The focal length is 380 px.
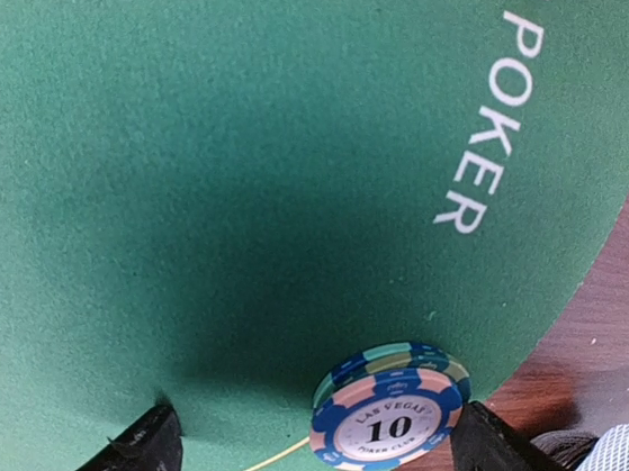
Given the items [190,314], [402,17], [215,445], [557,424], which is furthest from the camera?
[557,424]

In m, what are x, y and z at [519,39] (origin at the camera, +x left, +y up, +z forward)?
(-0.040, 0.038, 0.060)

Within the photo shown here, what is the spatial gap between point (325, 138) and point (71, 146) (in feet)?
0.158

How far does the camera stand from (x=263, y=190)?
0.069 meters

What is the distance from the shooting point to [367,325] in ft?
0.275

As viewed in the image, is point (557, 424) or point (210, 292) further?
point (557, 424)

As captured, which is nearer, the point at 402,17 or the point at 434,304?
the point at 402,17

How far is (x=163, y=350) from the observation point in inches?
3.22

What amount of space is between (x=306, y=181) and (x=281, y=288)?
0.023m

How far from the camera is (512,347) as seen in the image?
0.093m

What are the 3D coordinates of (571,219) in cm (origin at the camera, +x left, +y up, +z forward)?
(-6.2, 0.3, 7.8)

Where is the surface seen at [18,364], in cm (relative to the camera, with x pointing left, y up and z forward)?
(8.3, -3.7, 8.1)

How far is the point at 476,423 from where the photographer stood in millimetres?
82

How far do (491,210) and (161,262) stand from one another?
0.069 meters

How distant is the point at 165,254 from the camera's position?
7.2 centimetres

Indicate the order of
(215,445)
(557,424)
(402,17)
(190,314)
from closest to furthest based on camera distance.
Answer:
(402,17) < (190,314) < (215,445) < (557,424)

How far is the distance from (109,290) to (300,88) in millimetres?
57

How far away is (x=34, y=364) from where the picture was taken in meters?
0.081

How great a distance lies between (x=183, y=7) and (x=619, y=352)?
0.170 metres

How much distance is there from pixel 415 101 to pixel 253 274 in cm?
4.6

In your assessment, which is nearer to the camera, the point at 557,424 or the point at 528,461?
the point at 528,461

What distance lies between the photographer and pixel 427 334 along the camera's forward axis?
0.087 meters

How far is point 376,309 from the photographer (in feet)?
0.269
